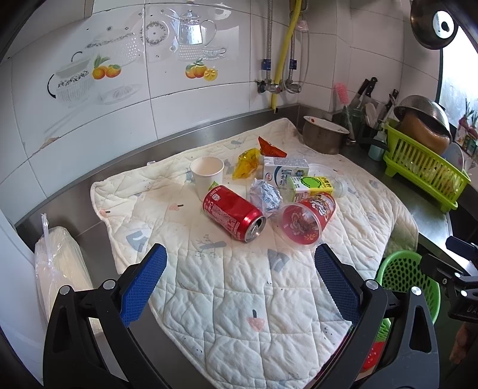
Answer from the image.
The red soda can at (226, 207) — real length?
About 4.7 inches
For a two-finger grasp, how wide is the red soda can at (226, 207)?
About 2.4 inches
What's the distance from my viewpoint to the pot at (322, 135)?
About 22.4 inches
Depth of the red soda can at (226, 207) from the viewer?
About 12.4 inches
